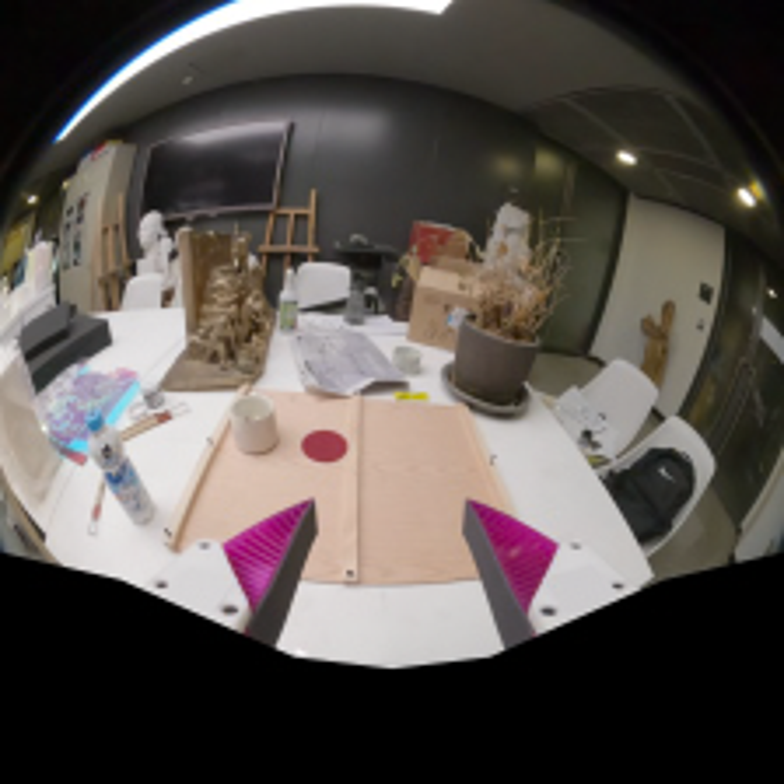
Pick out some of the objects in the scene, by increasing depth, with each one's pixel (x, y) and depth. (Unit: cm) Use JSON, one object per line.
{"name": "wooden board", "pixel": [393, 512], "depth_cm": 47.8}
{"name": "beige cup", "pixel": [253, 418], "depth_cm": 57.9}
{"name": "brown sculpture", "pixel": [229, 316], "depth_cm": 67.8}
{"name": "potted dried plant", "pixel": [519, 288], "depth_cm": 73.0}
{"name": "newspaper", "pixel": [341, 362], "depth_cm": 87.9}
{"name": "cardboard box", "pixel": [439, 292], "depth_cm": 101.5}
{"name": "white chair", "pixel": [621, 390], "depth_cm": 126.7}
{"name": "white chair", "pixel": [316, 281], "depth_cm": 187.3}
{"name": "wooden easel", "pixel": [267, 250], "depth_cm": 225.5}

